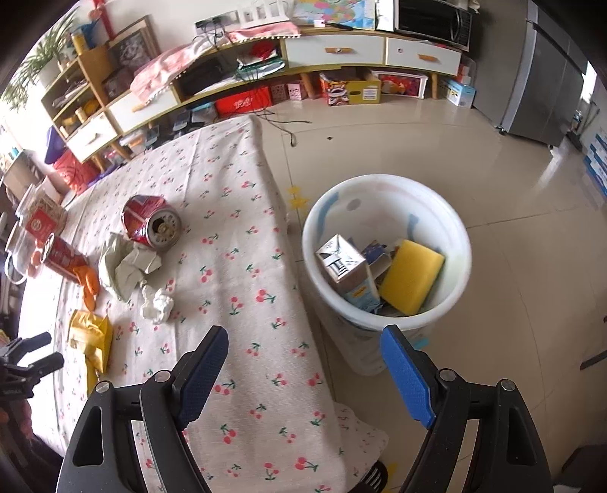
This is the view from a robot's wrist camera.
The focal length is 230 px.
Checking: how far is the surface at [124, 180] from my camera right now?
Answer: 13.1 in
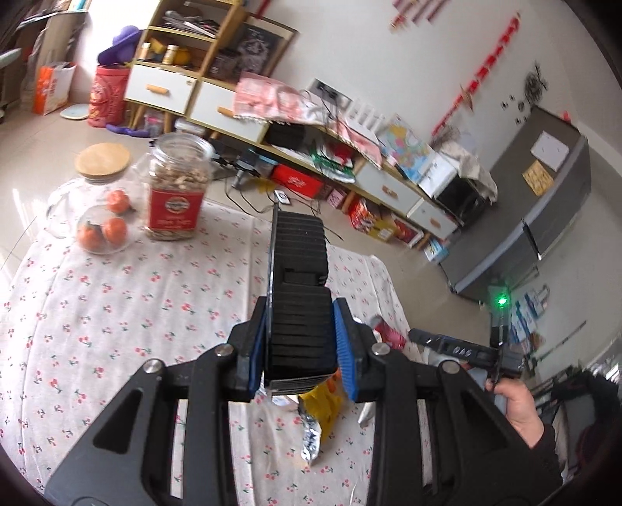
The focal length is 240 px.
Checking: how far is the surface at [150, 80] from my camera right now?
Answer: 29.3 in
